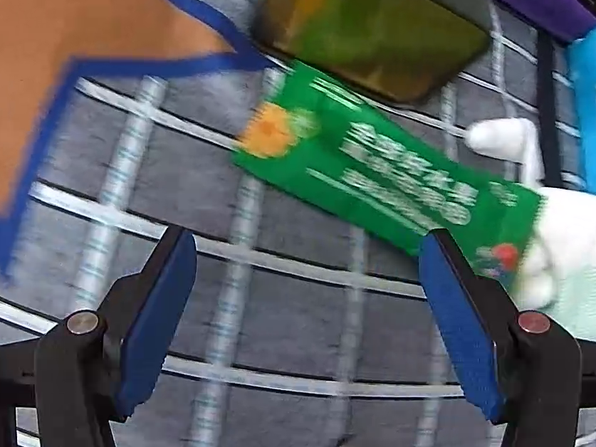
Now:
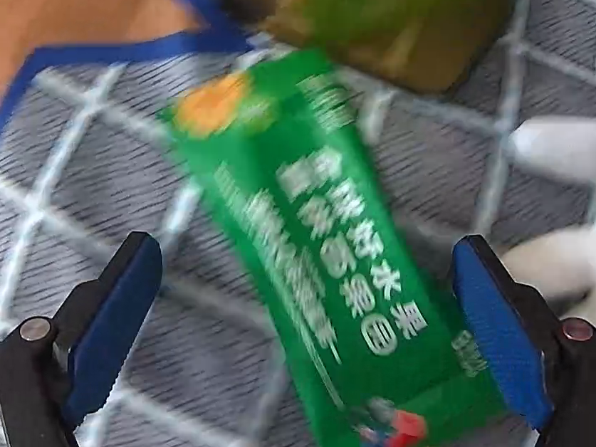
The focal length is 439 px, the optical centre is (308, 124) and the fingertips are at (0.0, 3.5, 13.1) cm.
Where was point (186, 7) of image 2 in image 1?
[211, 30]
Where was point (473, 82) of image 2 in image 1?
[431, 95]
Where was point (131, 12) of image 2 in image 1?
[164, 31]
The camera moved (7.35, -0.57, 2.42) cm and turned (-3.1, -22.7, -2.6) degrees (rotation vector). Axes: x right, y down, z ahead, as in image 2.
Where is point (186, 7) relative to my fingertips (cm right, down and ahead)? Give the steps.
In image 1: (211, 30)
Lens distortion: small
With the camera's turn undone = (211, 30) rotated by (3.1, 22.7, 2.6) degrees = (392, 5)
Parallax in x = 392 - 186 = 206 px
Pixels from centre = 392 - 308 = 84 px
Depth = (focal length * move right - pixels from centre * move ahead) / parallax = (439 * 7.35 - 84 * 2.42) / 206 = (3226.65 - 203.28) / 206 = 3023.37 / 206 = 14.7 cm
Right of the camera ≈ -4.3 cm
Down from the camera ≈ -4.1 cm
Offset = (right, down, depth) - fingertips = (-4.3, -4.1, 14.7) - (0.0, 3.5, 13.1) = (-4.3, -7.6, 1.6) cm
Is that point where the fingertips would close? no
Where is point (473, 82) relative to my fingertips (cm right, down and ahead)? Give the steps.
In image 1: (431, 95)
Lens distortion: small
With the camera's turn undone = (431, 95) rotated by (3.1, 22.7, 2.6) degrees = (659, 73)
Parallax in x = 659 - 473 = 186 px
Pixels from centre = 659 - 308 = 351 px
Depth = (focal length * move right - pixels from centre * move ahead) / parallax = (439 * 7.35 - 351 * 2.42) / 186 = (3226.65 - 849.42) / 186 = 2377.23 / 186 = 12.8 cm
Right of the camera ≈ 5.1 cm
Down from the camera ≈ -1.3 cm
Offset = (right, down, depth) - fingertips = (5.1, -1.3, 12.8) - (0.0, 3.5, 13.1) = (5.1, -4.8, -0.3) cm
Is that point where the fingertips would close? no
